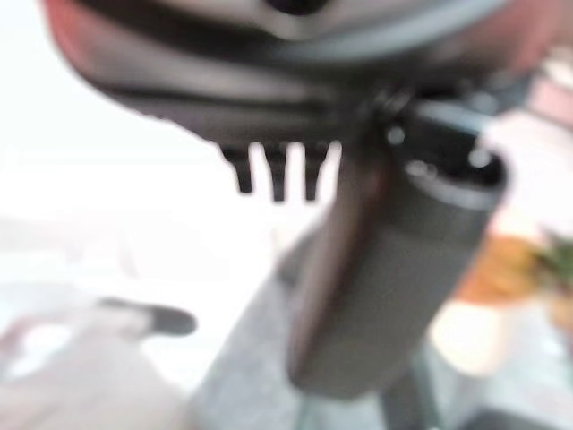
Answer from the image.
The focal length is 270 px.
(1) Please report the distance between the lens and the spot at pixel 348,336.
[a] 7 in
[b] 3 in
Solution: [b]
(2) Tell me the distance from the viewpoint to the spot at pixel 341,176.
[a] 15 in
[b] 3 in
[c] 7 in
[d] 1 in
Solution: [b]
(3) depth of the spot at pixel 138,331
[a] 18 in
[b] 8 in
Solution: [a]
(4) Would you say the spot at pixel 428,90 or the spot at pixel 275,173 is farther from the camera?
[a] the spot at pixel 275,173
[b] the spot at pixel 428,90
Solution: [a]
